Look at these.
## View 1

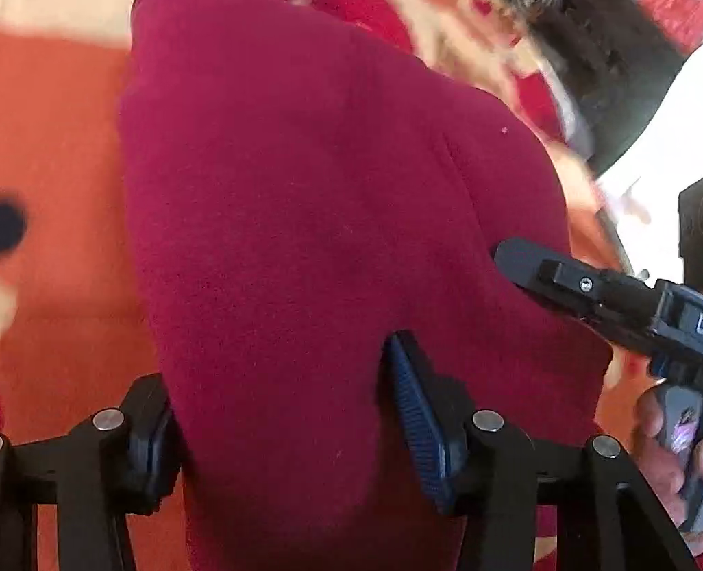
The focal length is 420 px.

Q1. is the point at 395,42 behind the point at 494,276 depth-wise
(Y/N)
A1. Y

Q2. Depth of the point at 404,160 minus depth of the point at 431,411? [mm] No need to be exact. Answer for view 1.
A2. The point at 404,160 sits deeper in the scene than the point at 431,411, by 64 mm.

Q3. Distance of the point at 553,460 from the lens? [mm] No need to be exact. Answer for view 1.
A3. The distance between the lens and the point at 553,460 is 75 mm.

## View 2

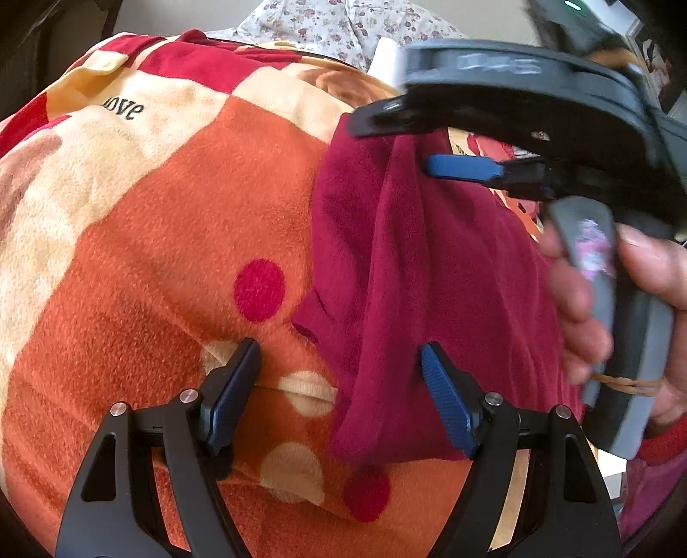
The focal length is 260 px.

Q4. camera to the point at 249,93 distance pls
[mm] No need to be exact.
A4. The distance between the lens and the point at 249,93 is 164 mm.

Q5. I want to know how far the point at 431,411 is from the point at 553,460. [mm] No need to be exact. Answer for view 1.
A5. A string stretched from the point at 431,411 to the point at 553,460 would measure 29 mm.

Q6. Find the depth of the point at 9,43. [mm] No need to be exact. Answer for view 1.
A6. Relative to the camera, the point at 9,43 sits at a depth of 147 mm.

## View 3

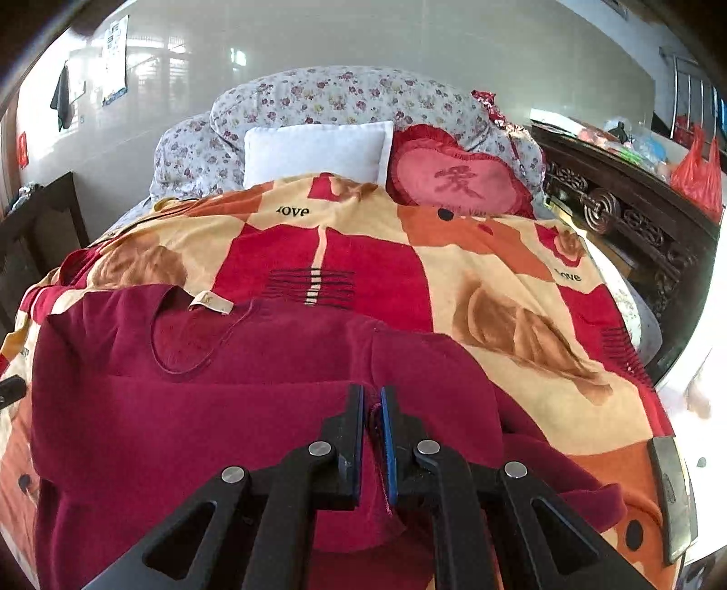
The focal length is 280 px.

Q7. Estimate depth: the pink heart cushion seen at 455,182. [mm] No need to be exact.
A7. The pink heart cushion seen at 455,182 has a depth from the camera of 628 mm.

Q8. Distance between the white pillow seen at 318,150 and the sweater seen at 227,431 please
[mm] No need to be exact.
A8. The white pillow seen at 318,150 and the sweater seen at 227,431 are 682 mm apart.

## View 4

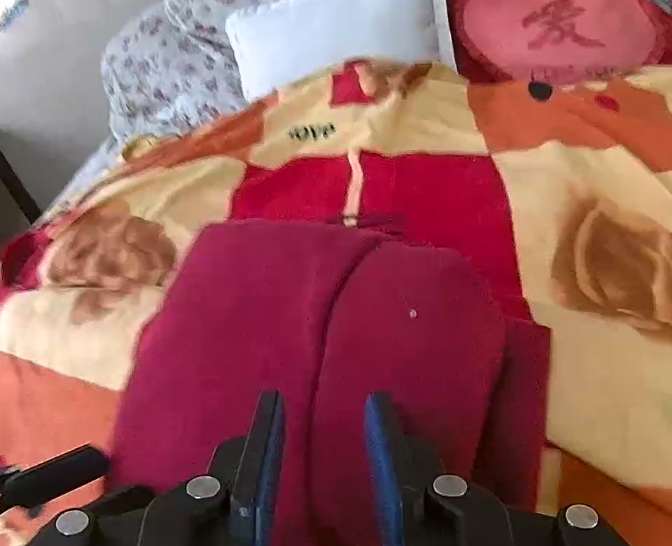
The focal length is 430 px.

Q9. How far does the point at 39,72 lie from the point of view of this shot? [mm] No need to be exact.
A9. From the look of it, the point at 39,72 is 1155 mm from the camera.

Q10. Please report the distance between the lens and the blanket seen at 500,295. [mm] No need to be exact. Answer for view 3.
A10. The distance from the camera to the blanket seen at 500,295 comes out to 324 mm.

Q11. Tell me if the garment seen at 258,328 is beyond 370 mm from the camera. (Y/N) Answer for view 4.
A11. N

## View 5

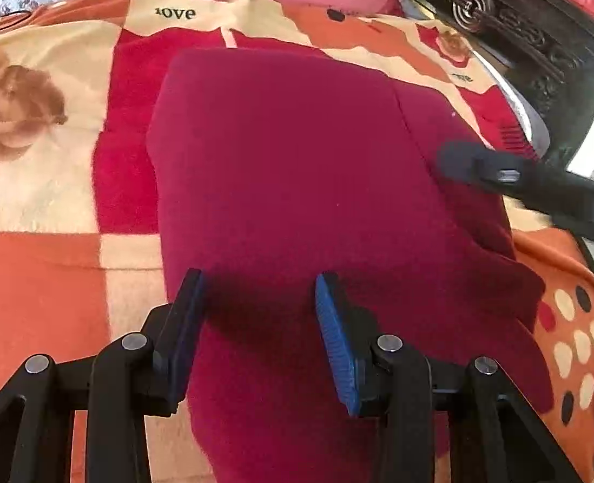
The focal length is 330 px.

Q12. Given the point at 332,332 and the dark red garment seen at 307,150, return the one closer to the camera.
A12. Of the point at 332,332 and the dark red garment seen at 307,150, the lower depth value goes to the point at 332,332.

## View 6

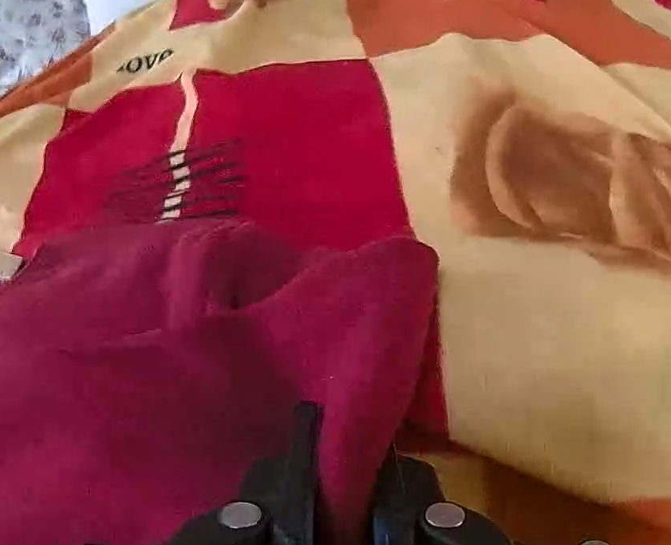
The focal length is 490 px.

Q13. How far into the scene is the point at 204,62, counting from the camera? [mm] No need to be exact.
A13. The camera is separated from the point at 204,62 by 327 mm.

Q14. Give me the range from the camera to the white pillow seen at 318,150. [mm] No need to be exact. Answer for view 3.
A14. Seen from the camera, the white pillow seen at 318,150 lies at a depth of 604 mm.

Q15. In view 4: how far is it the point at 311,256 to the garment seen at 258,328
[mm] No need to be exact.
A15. As the crow flies, the point at 311,256 to the garment seen at 258,328 is 38 mm.

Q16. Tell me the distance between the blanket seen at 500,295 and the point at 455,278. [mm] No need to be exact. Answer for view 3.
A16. The point at 455,278 lies at a distance from the blanket seen at 500,295 of about 66 mm.

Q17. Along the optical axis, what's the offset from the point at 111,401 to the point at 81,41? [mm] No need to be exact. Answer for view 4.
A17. The point at 81,41 sits deeper in the scene than the point at 111,401, by 806 mm.

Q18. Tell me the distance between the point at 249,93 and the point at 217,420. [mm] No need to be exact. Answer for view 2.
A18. The segment joining the point at 249,93 and the point at 217,420 has a length of 218 mm.

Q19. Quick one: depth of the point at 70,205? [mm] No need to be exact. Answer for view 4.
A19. The distance from the camera to the point at 70,205 comes out to 605 mm.

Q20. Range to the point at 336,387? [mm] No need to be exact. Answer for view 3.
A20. Seen from the camera, the point at 336,387 lies at a depth of 147 mm.

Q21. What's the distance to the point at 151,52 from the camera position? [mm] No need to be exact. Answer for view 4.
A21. From the lens, the point at 151,52 is about 816 mm away.

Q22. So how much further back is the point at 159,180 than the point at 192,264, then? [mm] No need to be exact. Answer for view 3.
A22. The range offset of the point at 159,180 beyond the point at 192,264 is 357 mm.

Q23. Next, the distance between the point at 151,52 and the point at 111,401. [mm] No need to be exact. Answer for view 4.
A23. The distance separating the point at 151,52 and the point at 111,401 is roughly 834 mm.

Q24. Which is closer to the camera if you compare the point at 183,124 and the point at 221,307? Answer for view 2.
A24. Out of the point at 183,124 and the point at 221,307, closest to the camera is the point at 221,307.

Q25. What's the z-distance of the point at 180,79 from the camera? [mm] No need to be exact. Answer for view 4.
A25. The point at 180,79 is at a depth of 824 mm.

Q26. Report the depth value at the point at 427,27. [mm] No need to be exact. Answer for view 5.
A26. Relative to the camera, the point at 427,27 sits at a depth of 572 mm.

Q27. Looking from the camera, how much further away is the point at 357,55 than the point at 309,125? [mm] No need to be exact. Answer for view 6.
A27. Relative to the camera, the point at 357,55 is deeper than the point at 309,125 by 53 mm.

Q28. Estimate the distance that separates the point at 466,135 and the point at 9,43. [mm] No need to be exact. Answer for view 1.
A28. The distance of the point at 466,135 from the point at 9,43 is about 248 mm.

